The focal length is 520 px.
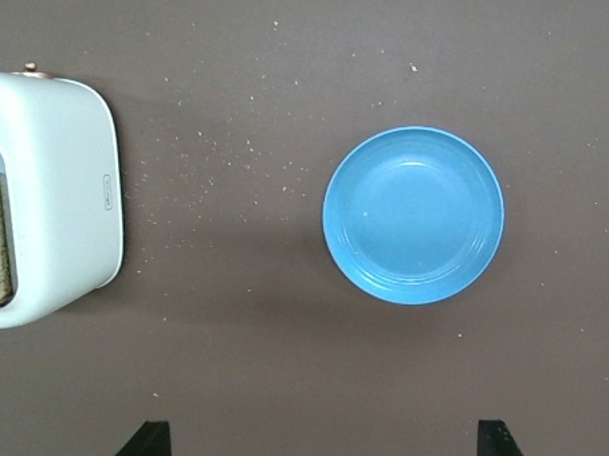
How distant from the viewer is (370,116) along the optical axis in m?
0.568

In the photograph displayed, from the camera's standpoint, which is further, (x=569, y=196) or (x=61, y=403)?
(x=61, y=403)

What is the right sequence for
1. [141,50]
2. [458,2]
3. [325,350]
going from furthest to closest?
1. [325,350]
2. [141,50]
3. [458,2]

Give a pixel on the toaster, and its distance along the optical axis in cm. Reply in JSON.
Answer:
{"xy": [66, 203], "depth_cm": 49.7}

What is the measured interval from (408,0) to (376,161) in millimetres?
172

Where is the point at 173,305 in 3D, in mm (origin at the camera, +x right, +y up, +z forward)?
(-153, -92, 635)

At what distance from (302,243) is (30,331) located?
35.1 cm

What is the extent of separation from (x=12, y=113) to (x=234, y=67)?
22.1 cm

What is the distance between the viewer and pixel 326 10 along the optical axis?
55.2 cm

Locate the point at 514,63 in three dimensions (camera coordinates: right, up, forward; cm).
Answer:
(22.6, 17.7, 54.0)

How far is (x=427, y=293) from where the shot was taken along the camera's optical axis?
1.901ft

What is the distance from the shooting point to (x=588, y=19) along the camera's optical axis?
52.3 centimetres

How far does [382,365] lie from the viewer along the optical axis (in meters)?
0.622

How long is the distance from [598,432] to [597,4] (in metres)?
0.504

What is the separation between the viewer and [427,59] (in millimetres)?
550

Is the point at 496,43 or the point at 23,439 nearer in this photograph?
the point at 496,43

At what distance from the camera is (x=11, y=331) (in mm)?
663

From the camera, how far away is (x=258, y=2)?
55.9 cm
